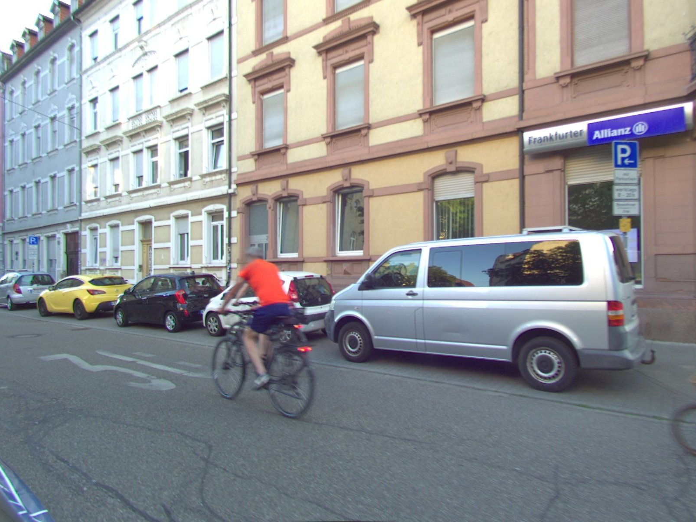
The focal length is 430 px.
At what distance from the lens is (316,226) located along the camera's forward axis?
1386cm

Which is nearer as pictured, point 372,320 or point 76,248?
point 372,320

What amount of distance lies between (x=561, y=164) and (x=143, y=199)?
1798cm

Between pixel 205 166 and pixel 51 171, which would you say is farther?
pixel 51 171

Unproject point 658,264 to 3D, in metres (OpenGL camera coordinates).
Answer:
(6.07, -0.07, -8.49)

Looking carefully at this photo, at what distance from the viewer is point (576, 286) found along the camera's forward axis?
5140 millimetres

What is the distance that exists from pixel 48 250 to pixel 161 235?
45.0 ft

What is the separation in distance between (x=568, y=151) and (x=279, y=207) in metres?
9.39

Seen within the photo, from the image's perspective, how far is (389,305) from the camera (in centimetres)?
667

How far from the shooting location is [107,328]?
1222cm

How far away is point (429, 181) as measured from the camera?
11433 mm

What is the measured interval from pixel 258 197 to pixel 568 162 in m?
9.95

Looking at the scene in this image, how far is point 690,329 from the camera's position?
7.96m

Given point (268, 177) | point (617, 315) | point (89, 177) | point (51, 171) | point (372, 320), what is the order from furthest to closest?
point (51, 171), point (89, 177), point (268, 177), point (372, 320), point (617, 315)

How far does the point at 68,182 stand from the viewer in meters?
25.7

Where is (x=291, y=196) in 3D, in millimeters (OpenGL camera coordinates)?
(-1909, 2122, -14661)

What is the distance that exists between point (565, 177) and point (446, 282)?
512cm

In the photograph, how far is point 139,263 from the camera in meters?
20.8

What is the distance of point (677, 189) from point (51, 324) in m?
16.9

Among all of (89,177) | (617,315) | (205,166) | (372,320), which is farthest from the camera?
(89,177)

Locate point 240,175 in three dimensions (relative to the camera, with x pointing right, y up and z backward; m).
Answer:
(-3.97, 3.05, -16.01)

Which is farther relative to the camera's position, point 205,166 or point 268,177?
point 205,166

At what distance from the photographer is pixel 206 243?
1747 cm
